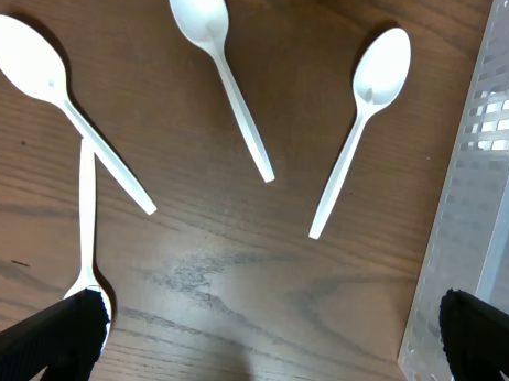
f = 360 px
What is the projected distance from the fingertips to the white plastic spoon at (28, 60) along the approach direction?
18.9 cm
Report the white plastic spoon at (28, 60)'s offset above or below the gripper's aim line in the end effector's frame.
up by 4.1 cm
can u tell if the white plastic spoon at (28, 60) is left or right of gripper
left
